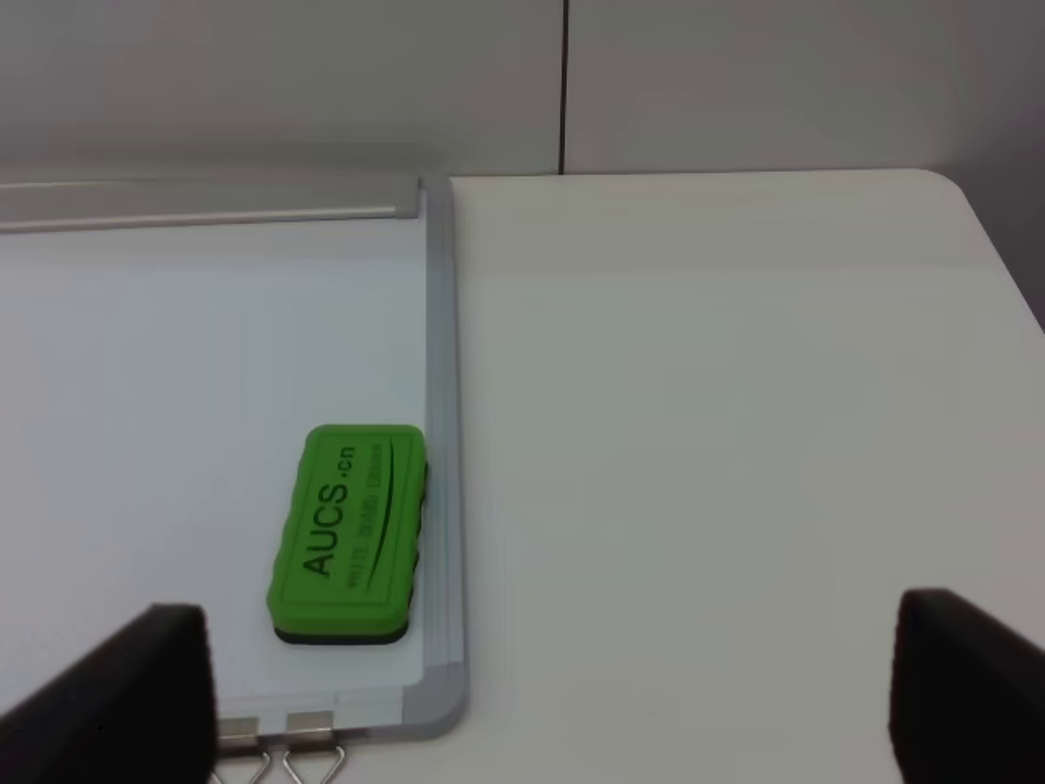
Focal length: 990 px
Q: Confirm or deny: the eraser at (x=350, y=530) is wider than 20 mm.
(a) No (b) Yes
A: (b)
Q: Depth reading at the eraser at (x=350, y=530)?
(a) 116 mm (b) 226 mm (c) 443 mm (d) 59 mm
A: (c)
